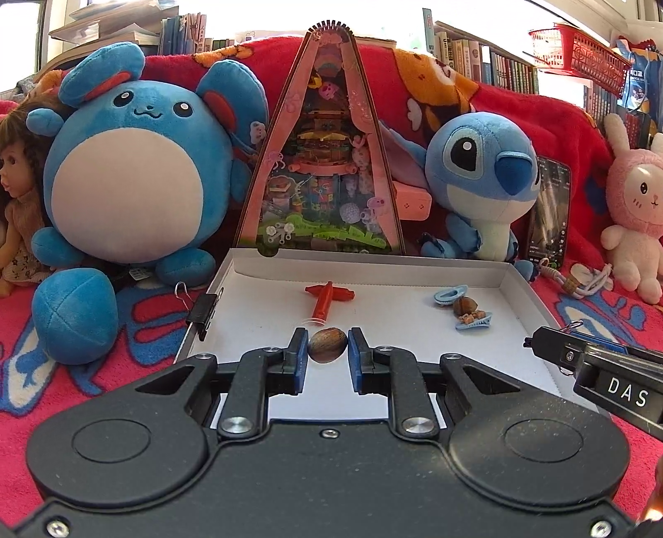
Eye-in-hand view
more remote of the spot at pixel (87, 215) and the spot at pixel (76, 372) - the spot at pixel (87, 215)
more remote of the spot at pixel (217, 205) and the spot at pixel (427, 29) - the spot at pixel (427, 29)
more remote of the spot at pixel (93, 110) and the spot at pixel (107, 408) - the spot at pixel (93, 110)
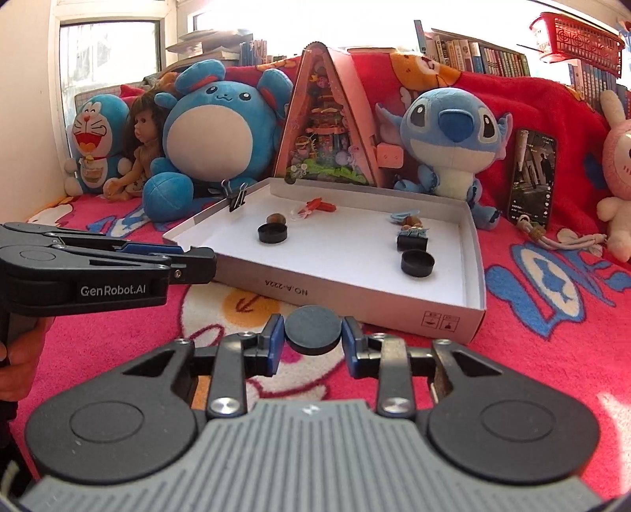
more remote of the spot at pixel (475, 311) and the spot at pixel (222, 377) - the spot at pixel (475, 311)
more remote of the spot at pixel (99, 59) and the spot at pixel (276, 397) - the spot at pixel (99, 59)
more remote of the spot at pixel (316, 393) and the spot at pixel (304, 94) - the spot at pixel (304, 94)
